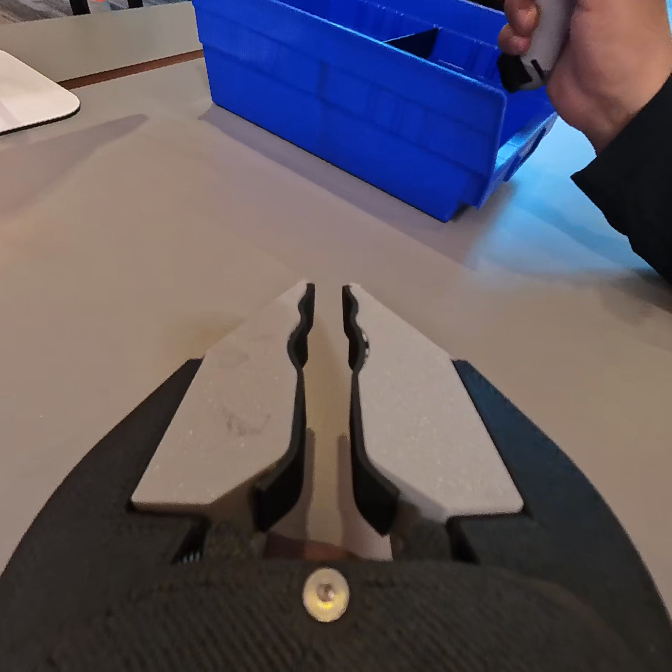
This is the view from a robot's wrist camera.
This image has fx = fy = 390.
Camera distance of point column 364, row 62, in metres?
0.261 metres

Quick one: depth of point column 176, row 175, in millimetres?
297 millimetres

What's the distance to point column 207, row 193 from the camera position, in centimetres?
28.9 centimetres

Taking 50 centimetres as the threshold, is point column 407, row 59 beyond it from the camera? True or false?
false

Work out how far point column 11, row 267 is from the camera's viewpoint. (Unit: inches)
8.6 inches

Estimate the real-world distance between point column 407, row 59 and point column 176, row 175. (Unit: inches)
7.3 inches

